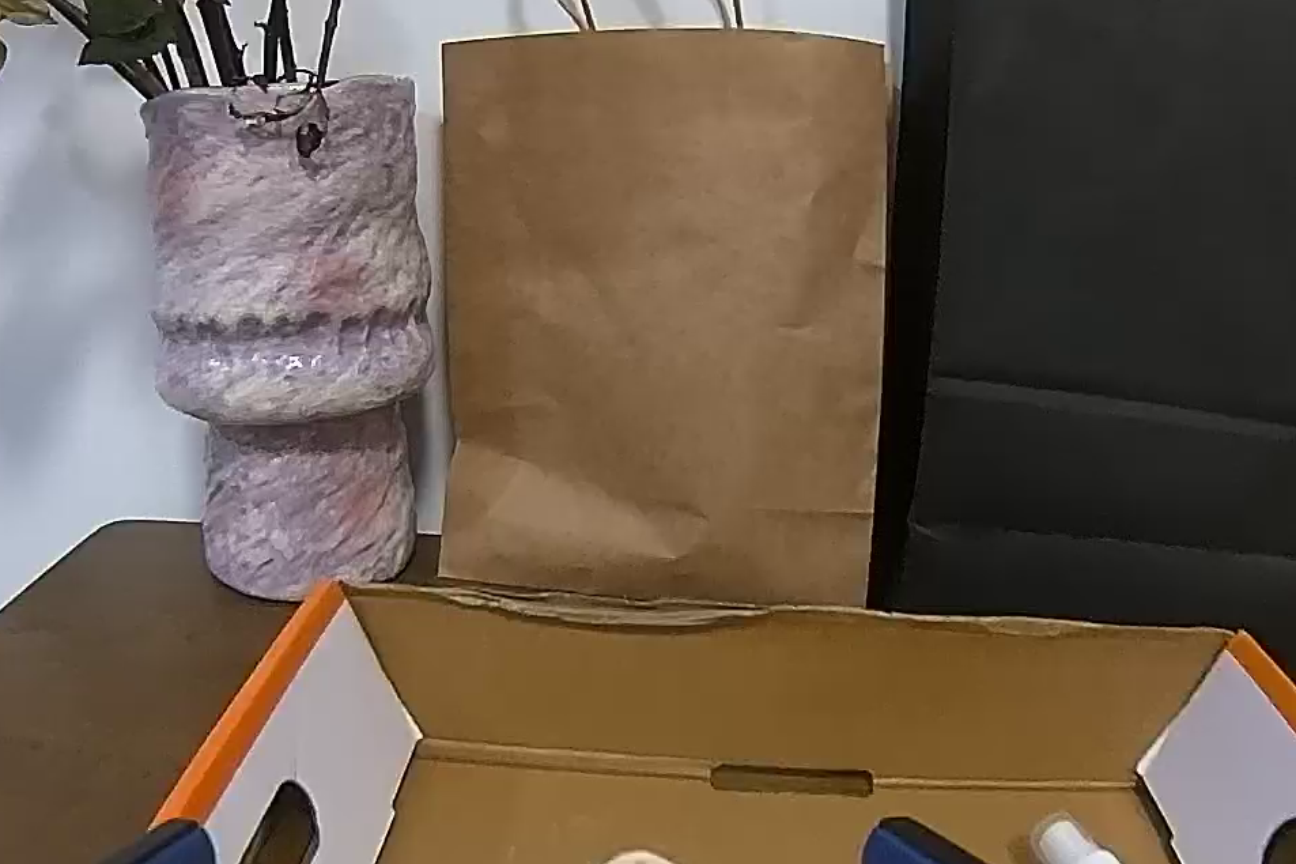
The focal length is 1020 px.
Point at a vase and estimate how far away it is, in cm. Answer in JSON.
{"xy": [294, 335], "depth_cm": 41.8}
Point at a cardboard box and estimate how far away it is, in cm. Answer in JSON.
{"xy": [476, 747], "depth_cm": 36.8}
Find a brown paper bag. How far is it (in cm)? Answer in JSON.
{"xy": [665, 280], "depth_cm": 44.0}
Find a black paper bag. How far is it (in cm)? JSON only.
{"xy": [1163, 169], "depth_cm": 34.0}
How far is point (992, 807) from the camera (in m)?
0.338
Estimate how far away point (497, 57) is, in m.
0.434
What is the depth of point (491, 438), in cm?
50.1
